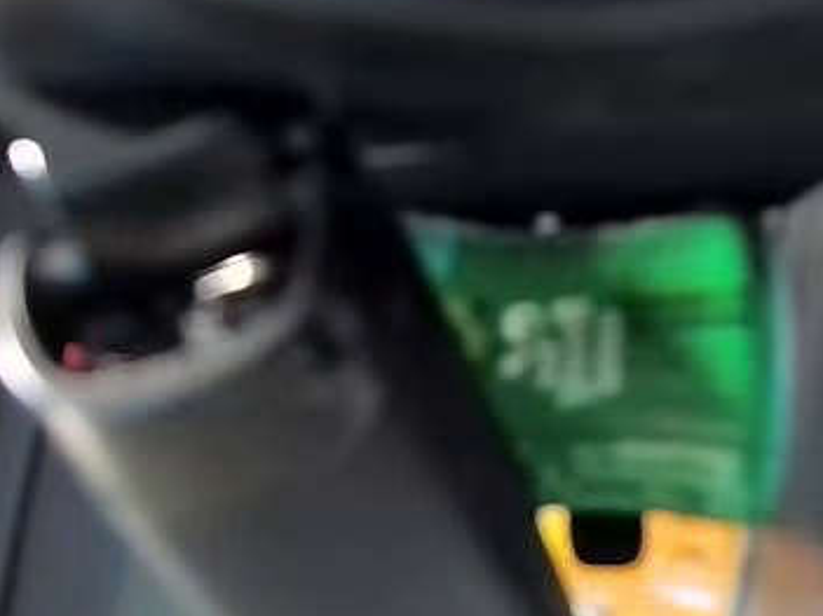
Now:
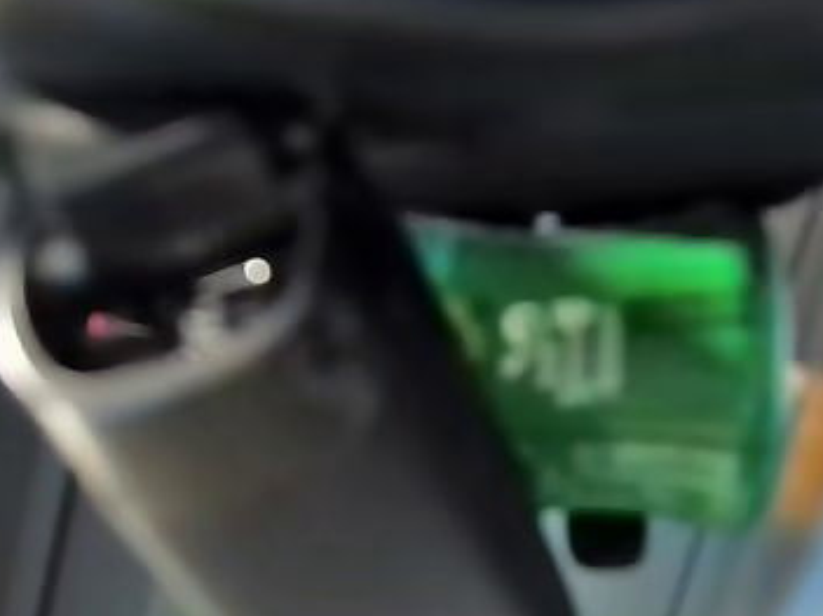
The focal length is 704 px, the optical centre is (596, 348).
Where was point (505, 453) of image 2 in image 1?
on the gripper
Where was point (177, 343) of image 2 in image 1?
on the gripper
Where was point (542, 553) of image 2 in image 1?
on the gripper
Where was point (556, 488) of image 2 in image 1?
on the gripper
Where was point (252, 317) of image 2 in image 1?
on the gripper
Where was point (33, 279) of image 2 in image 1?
on the gripper
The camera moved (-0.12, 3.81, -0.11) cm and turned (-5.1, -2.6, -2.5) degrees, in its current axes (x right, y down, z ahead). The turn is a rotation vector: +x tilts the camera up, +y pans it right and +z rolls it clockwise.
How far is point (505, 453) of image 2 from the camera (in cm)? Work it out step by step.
Same point in image 1: it moves with the camera, so can't triangulate
Estimated depth ≈ 6.8 cm
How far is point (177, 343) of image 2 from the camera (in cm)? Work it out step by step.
Same point in image 1: it moves with the camera, so can't triangulate
Estimated depth ≈ 5.5 cm
